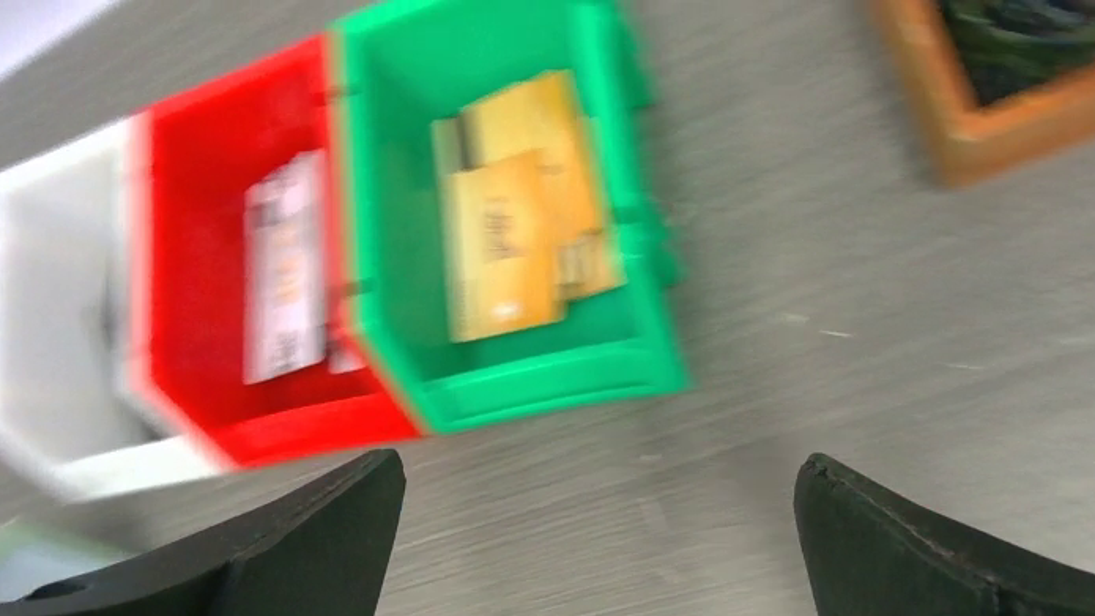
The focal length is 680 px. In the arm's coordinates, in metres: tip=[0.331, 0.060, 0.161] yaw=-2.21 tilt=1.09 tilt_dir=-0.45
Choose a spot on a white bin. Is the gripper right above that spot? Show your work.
White bin: pixel (51, 416)
Spot straight below the gripper: (723, 491)
Offset right in the image ≈ -0.359 m
Offset up in the image ≈ 0.044 m
Image right, in the arm's axes = (cos(yaw), sin(yaw)) = (cos(-2.21), sin(-2.21)) = (-0.597, -0.803)
Image up, in the arm's axes = (-sin(yaw), cos(yaw)) = (0.803, -0.597)
Move = offset right × image right + offset up × image up = -0.359 × (-0.597, -0.803) + 0.044 × (0.803, -0.597) = (0.250, 0.262) m
New position = tip + move = (0.331, 0.060) + (0.250, 0.262) = (0.581, 0.322) m
Length of the move = √(0.250² + 0.262²) = 0.362 m
Lined up (within 0.02 m)? 0.362 ≥ 0.02, so no
